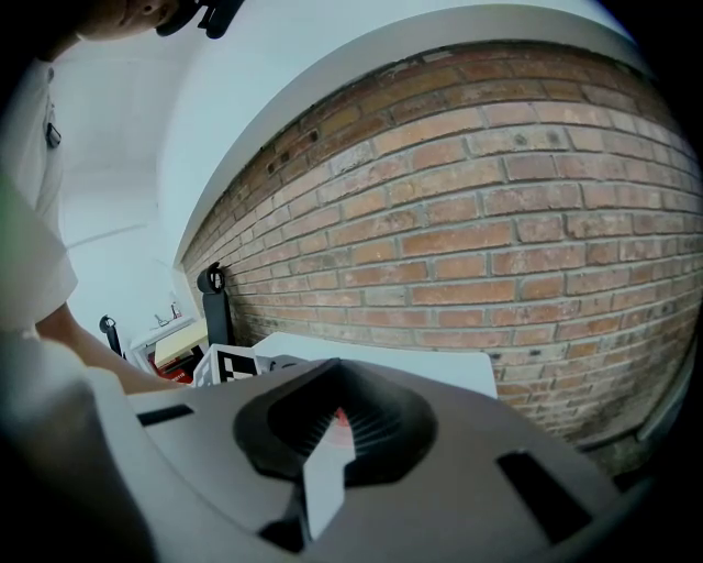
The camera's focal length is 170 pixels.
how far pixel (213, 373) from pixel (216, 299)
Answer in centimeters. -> My estimate is 82.8 cm.
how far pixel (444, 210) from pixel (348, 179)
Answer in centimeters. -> My estimate is 22.7 cm.
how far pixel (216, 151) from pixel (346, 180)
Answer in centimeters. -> My estimate is 45.3 cm.
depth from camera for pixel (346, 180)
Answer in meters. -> Maybe 0.365 m.
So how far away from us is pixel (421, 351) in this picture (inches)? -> Approximately 15.8 in.
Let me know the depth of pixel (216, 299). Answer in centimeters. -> About 74.3 cm from the camera.
